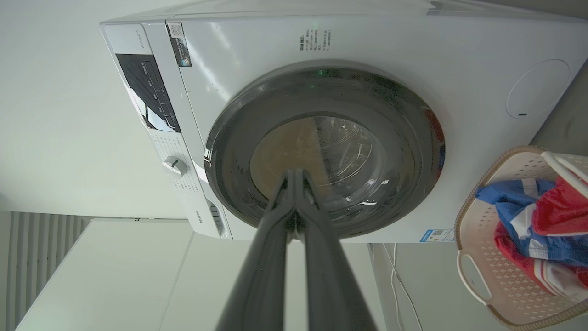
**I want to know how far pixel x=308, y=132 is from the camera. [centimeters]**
49.4 cm

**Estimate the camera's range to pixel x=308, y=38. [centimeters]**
34.8 cm

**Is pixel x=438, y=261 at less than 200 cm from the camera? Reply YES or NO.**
YES

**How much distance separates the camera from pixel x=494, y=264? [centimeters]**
48.0 cm

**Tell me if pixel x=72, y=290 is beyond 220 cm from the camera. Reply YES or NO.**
NO

